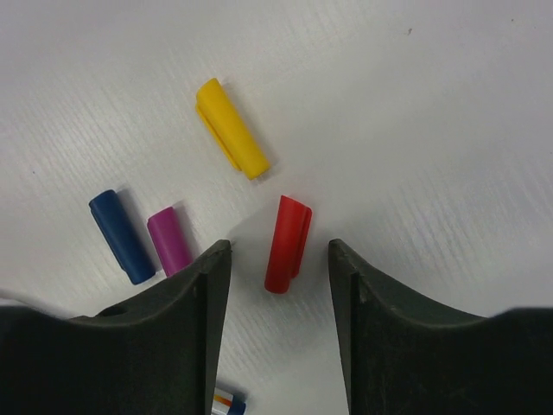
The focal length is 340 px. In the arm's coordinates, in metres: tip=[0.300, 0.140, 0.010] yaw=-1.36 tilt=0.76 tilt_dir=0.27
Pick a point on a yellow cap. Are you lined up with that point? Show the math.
Yellow cap: pixel (232, 127)
Where the gripper would land, going straight down: (279, 248)
Error right in the picture ~ -0.018 m
Error up in the picture ~ 0.051 m
Picture right, in the arm's axes = (cos(yaw), sin(yaw)) = (cos(-1.36), sin(-1.36)) = (0.209, -0.978)
Picture up, in the arm's axes = (-sin(yaw), cos(yaw)) = (0.978, 0.209)
Move = error right * picture right + error up * picture up = -0.018 * (0.209, -0.978) + 0.051 * (0.978, 0.209) = (0.046, 0.028) m
New position = tip + move = (0.300, 0.140) + (0.046, 0.028) = (0.346, 0.168) m
Distance to move = sqrt(0.046**2 + 0.028**2) = 0.054 m
Lined up (within 0.02 m)? 0.054 >= 0.02, so no
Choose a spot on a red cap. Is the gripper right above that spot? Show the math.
Red cap: pixel (288, 244)
Where the gripper would land, going straight down: (279, 248)
Error right in the picture ~ 0.005 m
Error up in the picture ~ 0.002 m
Picture right, in the arm's axes = (cos(yaw), sin(yaw)) = (cos(-1.36), sin(-1.36)) = (0.209, -0.978)
Picture up, in the arm's axes = (-sin(yaw), cos(yaw)) = (0.978, 0.209)
Move = error right * picture right + error up * picture up = 0.005 * (0.209, -0.978) + 0.002 * (0.978, 0.209) = (0.003, -0.004) m
New position = tip + move = (0.300, 0.140) + (0.003, -0.004) = (0.303, 0.136) m
Distance to move = sqrt(0.003**2 + (-0.004)**2) = 0.005 m
Lined up (within 0.02 m)? 0.005 < 0.02, so yes
